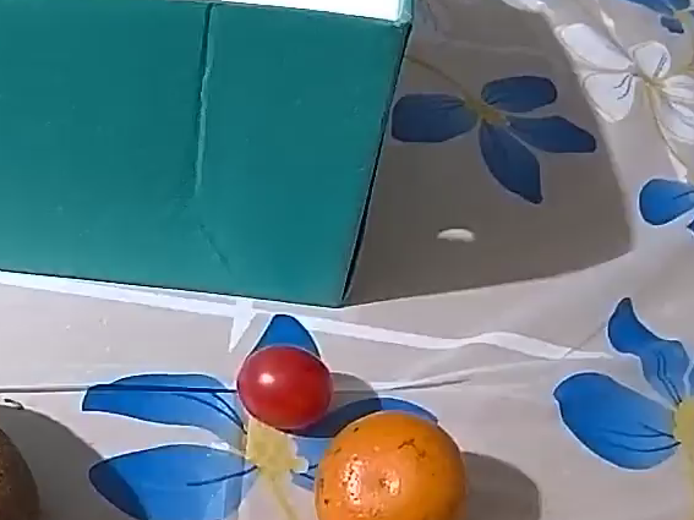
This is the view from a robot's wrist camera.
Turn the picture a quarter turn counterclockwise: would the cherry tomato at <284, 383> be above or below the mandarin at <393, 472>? Below
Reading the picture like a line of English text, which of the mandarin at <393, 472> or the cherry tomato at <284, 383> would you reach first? The cherry tomato
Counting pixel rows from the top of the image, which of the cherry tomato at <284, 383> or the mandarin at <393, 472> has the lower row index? The cherry tomato
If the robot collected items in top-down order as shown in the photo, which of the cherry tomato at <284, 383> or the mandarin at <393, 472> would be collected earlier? The cherry tomato
